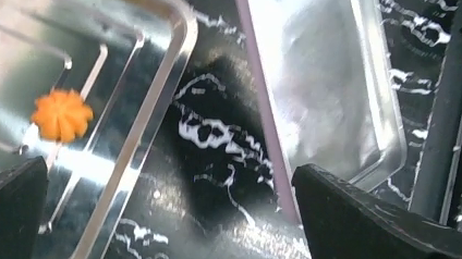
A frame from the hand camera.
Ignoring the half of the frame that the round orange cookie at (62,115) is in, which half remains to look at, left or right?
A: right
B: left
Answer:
A
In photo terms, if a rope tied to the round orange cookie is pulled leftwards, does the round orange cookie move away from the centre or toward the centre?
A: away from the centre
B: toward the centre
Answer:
A
